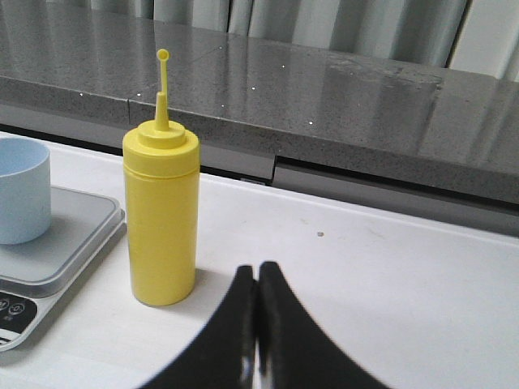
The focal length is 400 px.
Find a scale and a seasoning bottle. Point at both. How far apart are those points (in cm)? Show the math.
Scale: pixel (40, 267), depth ≈ 35.9 cm
Seasoning bottle: pixel (160, 150), depth ≈ 31.1 cm
Gap across the image ≈ 15.5 cm
Depth gap = 35.9 − 31.1 = 4.8 cm
Total distance = √(gap across the image² + depth gap²) = √(15.5² + 4.8²) = 16.2 cm
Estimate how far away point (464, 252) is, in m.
0.511
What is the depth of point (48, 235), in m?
0.394
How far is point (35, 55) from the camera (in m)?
0.712
